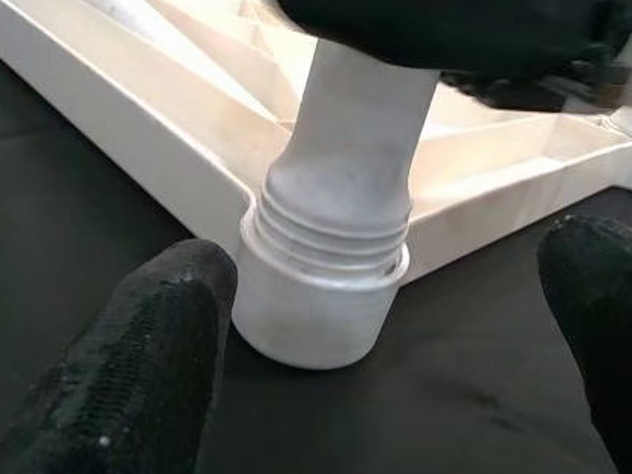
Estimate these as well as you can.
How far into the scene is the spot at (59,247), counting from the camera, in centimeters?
24.2
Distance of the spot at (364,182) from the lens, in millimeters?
180
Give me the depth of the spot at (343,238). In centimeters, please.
18.6
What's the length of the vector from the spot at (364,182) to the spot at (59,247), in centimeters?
12.9
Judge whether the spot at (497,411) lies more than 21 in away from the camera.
No
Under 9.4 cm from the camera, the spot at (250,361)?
No
